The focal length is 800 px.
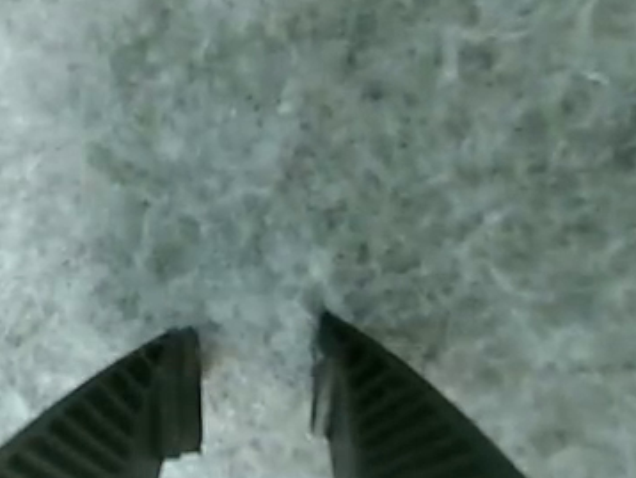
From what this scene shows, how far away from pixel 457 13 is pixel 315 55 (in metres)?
0.024

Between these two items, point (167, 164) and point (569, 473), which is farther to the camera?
point (569, 473)

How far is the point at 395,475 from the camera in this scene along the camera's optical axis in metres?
0.100

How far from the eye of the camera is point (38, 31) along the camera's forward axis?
13.0 centimetres

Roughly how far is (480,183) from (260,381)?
5.6cm

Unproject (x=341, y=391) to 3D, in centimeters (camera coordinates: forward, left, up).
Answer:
(12.1, -0.3, -2.3)

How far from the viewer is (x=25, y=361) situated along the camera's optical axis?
0.495 ft

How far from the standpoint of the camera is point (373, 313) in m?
0.153

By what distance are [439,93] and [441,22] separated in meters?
0.012

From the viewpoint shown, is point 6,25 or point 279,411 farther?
point 279,411

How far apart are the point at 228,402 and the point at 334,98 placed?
63 millimetres

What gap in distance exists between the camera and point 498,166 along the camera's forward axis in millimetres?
144

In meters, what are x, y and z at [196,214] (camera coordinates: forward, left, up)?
(0.144, 0.022, 0.004)

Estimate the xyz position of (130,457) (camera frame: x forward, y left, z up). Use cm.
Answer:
(10.3, 2.4, -2.8)

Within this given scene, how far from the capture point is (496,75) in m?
0.138

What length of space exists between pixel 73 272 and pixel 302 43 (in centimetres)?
5.9

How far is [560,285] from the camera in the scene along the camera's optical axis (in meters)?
0.153

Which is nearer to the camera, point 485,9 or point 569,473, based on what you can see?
point 485,9

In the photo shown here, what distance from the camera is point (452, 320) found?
0.154m

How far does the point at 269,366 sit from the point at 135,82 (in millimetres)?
60

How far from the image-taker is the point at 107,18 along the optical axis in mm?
130
